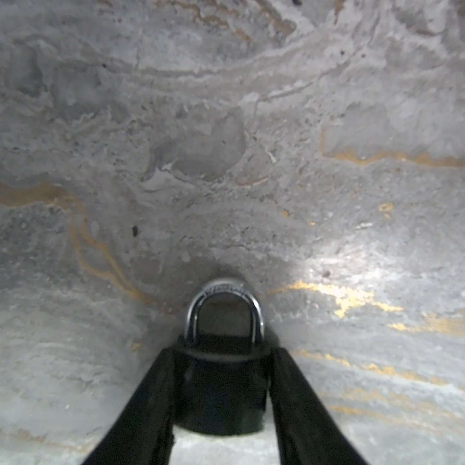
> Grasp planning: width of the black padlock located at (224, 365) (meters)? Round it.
About 0.03 meters.
